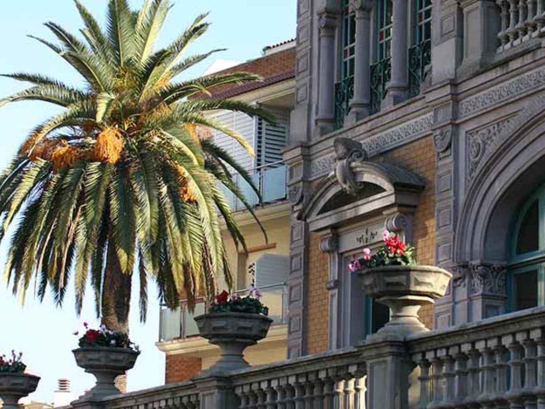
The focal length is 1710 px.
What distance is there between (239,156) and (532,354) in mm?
28664

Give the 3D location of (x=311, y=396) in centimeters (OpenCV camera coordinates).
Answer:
(35, 176, 1569)

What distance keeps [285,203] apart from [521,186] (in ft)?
53.4

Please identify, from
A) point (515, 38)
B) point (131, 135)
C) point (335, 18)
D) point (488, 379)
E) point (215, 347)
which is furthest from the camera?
point (215, 347)

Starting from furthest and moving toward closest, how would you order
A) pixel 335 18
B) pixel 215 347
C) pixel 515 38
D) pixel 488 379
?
pixel 215 347
pixel 335 18
pixel 515 38
pixel 488 379

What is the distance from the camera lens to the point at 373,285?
14.3 m

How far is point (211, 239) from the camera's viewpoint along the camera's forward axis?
96.6 feet

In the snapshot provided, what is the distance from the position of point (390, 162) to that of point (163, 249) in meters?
7.81

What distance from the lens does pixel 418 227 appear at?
2237 cm

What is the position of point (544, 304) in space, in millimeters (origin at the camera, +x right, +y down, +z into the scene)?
(3180, 1168, 20019)

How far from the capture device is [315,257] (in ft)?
81.5

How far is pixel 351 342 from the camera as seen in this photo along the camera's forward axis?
23.4 m

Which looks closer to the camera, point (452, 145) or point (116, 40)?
point (452, 145)

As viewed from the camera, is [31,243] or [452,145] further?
[31,243]

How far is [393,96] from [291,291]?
12.1 feet

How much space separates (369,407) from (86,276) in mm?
15642

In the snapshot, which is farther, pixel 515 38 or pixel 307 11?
pixel 307 11

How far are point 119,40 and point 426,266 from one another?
1706 centimetres

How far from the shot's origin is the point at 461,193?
70.2ft

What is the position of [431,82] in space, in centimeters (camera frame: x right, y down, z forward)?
(207, -159, 2229)

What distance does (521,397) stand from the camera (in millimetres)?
12773

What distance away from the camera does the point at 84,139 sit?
30.1 m

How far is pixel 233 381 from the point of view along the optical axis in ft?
56.4
